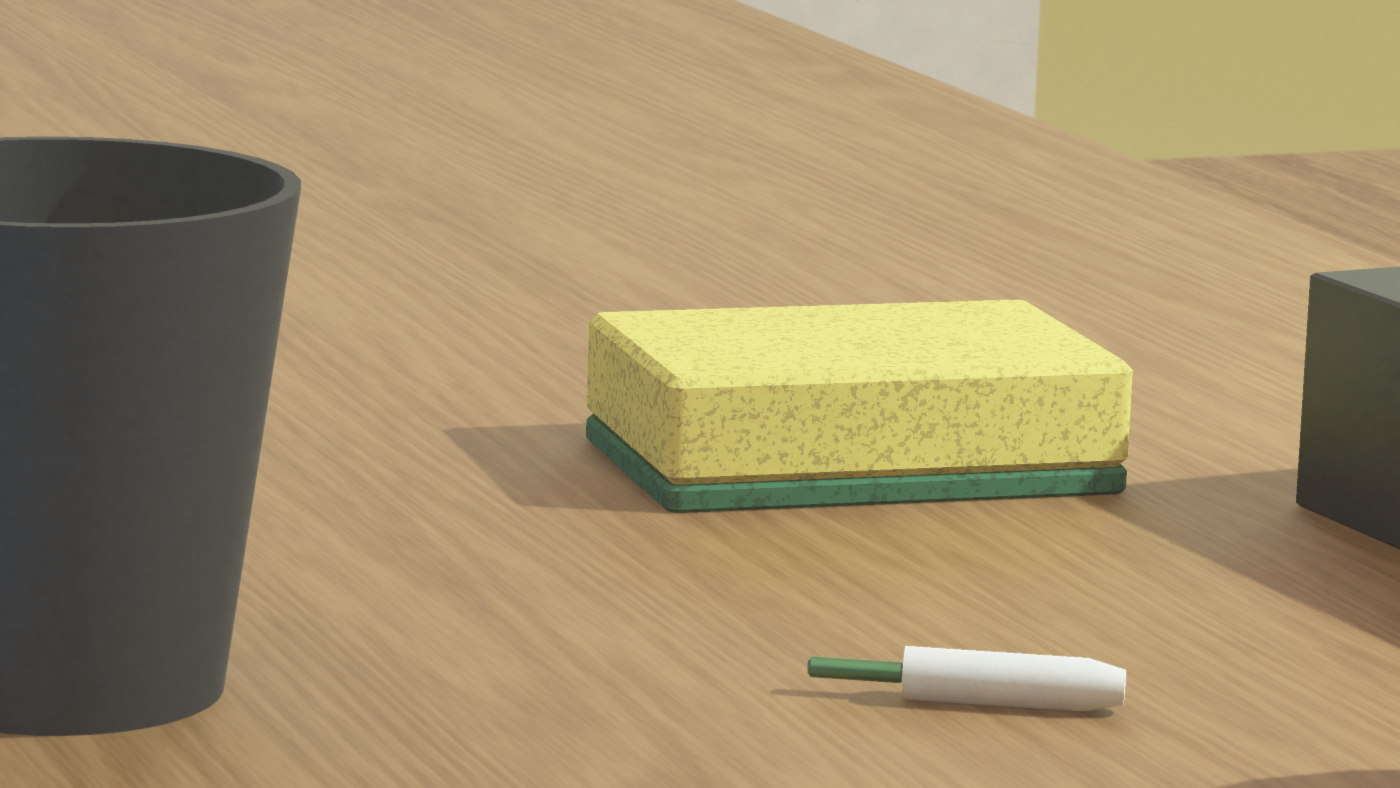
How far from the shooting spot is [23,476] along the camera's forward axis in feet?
2.778

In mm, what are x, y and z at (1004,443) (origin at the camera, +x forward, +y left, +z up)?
(1049, -66, -11)

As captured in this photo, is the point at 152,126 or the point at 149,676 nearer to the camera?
the point at 149,676

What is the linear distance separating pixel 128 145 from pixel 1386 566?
28.1 cm

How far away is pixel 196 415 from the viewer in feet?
2.805

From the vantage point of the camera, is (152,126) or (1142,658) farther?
(152,126)

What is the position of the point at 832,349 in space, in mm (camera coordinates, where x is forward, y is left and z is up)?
(1058, -29, 10)

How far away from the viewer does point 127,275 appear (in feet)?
2.746

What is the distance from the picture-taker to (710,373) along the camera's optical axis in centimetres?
103.1

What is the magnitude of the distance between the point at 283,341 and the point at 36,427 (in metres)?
0.339

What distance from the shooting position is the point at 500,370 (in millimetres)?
1159

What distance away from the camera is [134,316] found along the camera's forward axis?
33.08 inches

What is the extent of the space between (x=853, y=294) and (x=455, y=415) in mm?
177

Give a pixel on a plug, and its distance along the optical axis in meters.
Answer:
[987,678], 0.897 meters

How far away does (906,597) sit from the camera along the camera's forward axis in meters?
0.973

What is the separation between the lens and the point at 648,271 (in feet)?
4.191

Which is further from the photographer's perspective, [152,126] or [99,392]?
[152,126]
